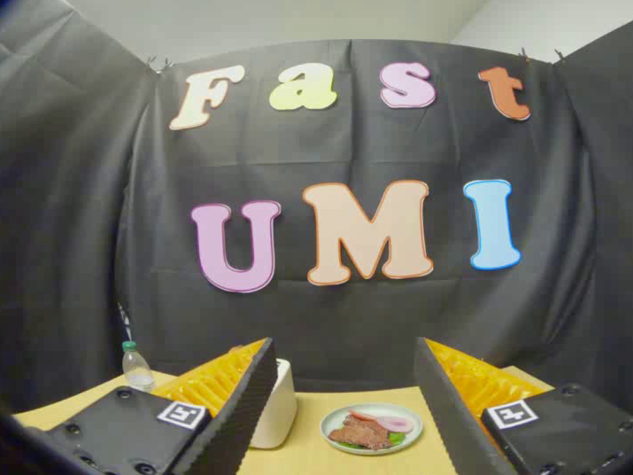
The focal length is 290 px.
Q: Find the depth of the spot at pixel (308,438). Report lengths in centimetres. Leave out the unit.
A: 45.9
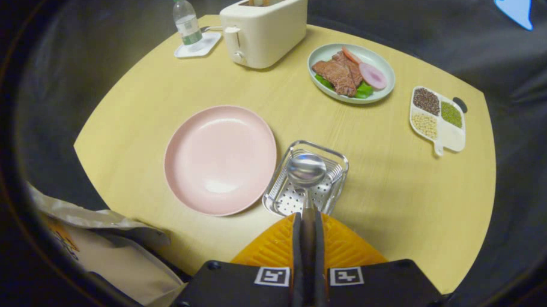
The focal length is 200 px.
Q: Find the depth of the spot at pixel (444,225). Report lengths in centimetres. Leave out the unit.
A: 24.2
